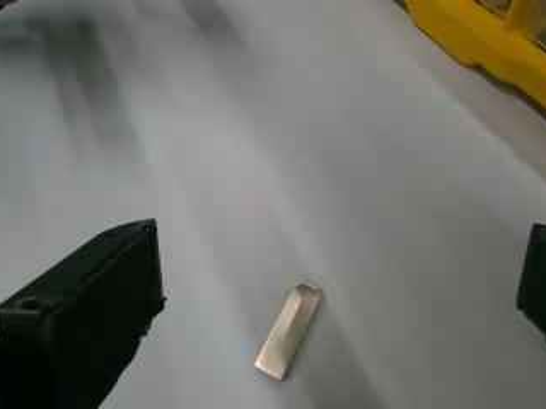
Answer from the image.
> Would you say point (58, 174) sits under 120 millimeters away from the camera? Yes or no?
No
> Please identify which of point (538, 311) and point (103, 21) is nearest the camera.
point (538, 311)
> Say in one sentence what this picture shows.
A small metallic USB stick lies on a pale grey surface between two dark gripper fingers, with part of a yellow object in the top right corner.
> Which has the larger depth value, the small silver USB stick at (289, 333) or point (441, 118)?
point (441, 118)
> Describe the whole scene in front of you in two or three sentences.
My dark gripper fingers show at the left and right edges, above a smooth, light grey surface. A small, shiny metal stick that looks like a USB drive lies between them, near the bottom of the view. Part of a yellow object with clear-looking sections is at the top right, and soft shadows fall across the surface.
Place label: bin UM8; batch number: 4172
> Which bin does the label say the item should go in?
The item should go in bin UM8.
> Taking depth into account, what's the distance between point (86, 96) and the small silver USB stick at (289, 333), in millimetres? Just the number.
204
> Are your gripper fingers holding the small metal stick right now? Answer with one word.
No
